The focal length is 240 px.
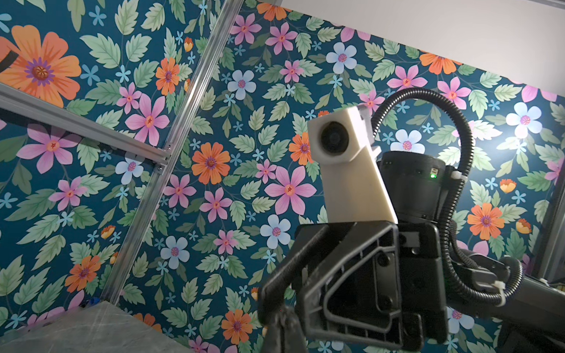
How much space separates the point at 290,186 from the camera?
69.5 cm

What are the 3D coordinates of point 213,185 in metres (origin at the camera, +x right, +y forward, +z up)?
(-0.204, 0.722, -0.026)

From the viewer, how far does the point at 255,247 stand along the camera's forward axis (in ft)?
2.249

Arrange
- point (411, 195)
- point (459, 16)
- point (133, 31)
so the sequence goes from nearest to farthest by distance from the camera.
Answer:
point (411, 195), point (133, 31), point (459, 16)

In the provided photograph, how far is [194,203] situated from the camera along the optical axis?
721mm

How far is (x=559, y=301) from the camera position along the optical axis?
258 mm

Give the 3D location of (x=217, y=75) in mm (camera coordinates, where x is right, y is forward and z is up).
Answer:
(-201, 769, 288)

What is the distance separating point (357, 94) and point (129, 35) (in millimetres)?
563

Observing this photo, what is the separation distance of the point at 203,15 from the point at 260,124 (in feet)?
1.026

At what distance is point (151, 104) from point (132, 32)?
154 mm

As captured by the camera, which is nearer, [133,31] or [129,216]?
[133,31]

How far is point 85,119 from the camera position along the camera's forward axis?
0.450 m

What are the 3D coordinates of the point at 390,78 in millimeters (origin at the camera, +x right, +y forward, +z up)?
(309, 706, 261)

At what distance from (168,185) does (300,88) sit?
1.570 feet

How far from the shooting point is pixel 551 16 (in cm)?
68.9

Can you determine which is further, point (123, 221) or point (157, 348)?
point (123, 221)

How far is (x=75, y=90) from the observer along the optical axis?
1.473ft

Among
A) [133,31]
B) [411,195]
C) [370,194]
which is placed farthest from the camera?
[133,31]

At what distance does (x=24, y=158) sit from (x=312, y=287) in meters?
0.538

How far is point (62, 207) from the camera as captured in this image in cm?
49.8

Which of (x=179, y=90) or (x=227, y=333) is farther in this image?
(x=179, y=90)

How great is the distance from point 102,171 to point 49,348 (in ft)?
1.097

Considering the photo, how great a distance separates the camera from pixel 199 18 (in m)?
0.681
